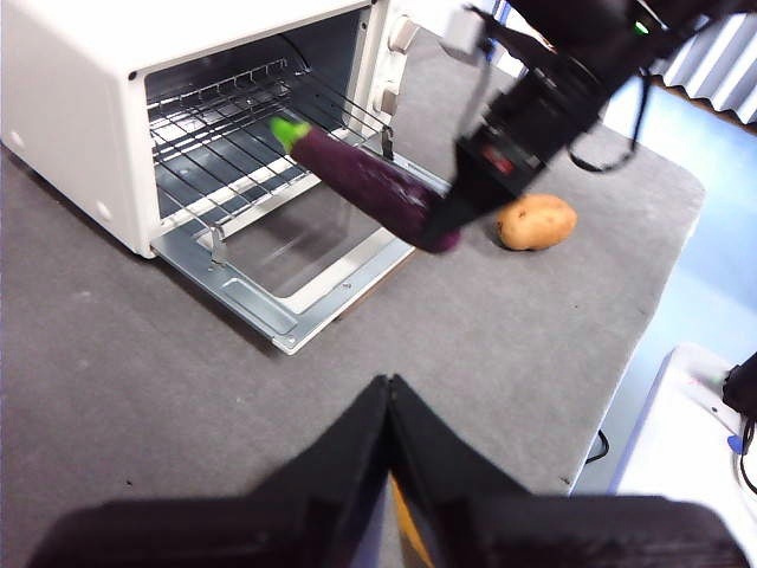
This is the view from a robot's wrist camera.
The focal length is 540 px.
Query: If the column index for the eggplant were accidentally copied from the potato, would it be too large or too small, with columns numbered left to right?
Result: too large
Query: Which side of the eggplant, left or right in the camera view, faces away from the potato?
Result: left
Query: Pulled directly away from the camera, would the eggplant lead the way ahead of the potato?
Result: no
